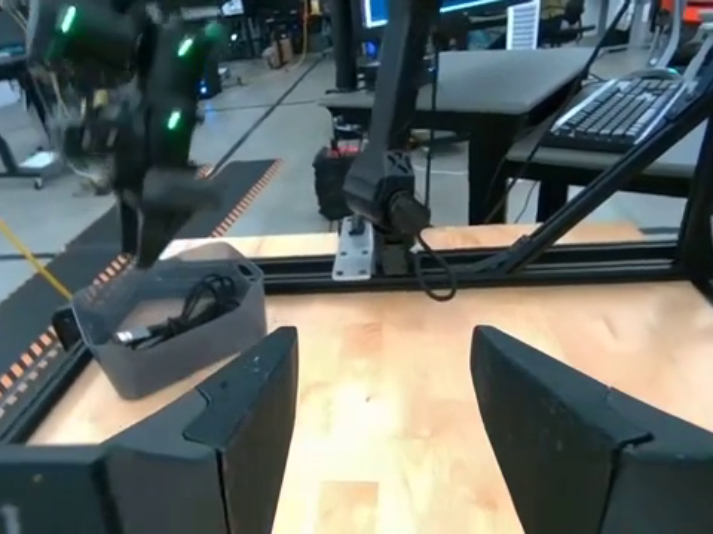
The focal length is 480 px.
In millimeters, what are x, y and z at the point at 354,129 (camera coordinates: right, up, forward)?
(-6, 311, 1094)

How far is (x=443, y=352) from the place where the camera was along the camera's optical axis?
52.8cm

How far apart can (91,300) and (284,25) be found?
6171 millimetres

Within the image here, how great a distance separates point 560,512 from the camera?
0.072m

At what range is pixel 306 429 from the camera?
45.0 cm

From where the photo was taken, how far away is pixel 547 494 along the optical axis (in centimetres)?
7.6

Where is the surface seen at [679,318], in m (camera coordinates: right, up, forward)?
(0.359, -0.057, 0.543)

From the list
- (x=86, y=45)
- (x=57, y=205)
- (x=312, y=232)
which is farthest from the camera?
(x=57, y=205)

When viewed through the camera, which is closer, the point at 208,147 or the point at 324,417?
the point at 324,417

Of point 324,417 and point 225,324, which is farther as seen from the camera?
point 225,324

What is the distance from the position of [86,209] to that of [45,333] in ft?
5.067

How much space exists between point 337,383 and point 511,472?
1.390ft

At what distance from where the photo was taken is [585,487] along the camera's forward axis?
6.6 centimetres

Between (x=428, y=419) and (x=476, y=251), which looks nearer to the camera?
(x=428, y=419)

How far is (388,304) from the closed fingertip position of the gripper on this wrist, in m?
0.507

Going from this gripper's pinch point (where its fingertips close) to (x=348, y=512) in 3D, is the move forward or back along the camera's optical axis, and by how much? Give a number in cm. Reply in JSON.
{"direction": "forward", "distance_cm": 26.5}

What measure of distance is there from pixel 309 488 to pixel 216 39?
384 mm

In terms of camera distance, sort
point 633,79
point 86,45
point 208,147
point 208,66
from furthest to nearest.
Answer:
1. point 208,147
2. point 633,79
3. point 208,66
4. point 86,45

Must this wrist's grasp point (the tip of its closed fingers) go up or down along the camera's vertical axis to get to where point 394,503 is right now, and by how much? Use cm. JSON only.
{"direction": "down", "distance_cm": 16.8}

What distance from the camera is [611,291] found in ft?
1.960

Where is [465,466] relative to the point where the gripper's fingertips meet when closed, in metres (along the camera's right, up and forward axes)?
(0.085, -0.147, 0.293)

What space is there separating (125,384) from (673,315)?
1.979 ft

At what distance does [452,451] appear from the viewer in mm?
417

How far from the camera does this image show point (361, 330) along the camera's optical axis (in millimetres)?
574

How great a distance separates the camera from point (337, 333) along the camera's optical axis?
0.572m

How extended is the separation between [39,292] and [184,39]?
250.9 centimetres

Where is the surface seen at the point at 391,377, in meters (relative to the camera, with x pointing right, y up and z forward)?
(0.036, -0.115, 0.500)
